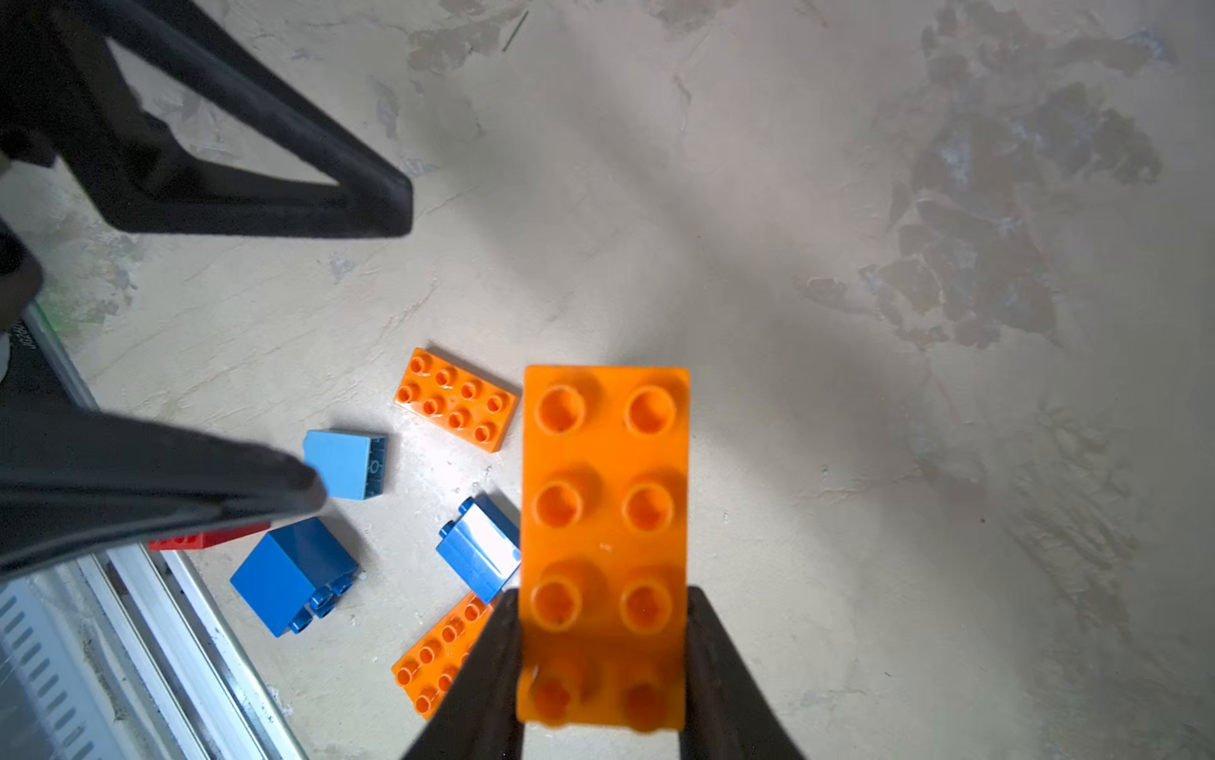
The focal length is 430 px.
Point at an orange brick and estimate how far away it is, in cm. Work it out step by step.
Location: (605, 418)
Edges: (521, 546), (686, 550)
Size in the image = sqrt((686 - 521)**2 + (550 - 546)**2) = 165 px
Physical size ~ 3.3 cm
Depth = focal length * physical size / size in the image = 430 * 3.3 / 165 = 8.6 cm
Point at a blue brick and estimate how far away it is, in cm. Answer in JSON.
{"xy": [297, 571], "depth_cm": 21.6}
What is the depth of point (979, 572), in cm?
20.7
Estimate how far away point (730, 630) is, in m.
0.219
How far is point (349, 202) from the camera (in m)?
0.109
